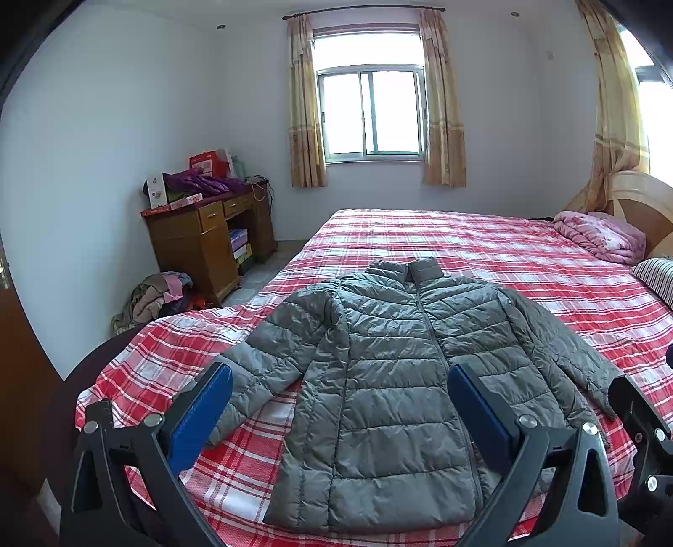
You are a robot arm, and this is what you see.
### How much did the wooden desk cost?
The photo can't tell.

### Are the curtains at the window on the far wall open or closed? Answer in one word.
Open

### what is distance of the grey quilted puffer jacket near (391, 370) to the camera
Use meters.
That's 0.41 m.

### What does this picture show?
A bedroom where a grey puffer jacket lies spread out on a bed with a red and white plaid cover, with dark gripper arms in the foreground and a wooden desk near the wall.

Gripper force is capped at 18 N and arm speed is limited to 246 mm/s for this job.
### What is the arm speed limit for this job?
246 mm/s

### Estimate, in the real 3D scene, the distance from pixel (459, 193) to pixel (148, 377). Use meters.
About 2.59 m, straight-line.

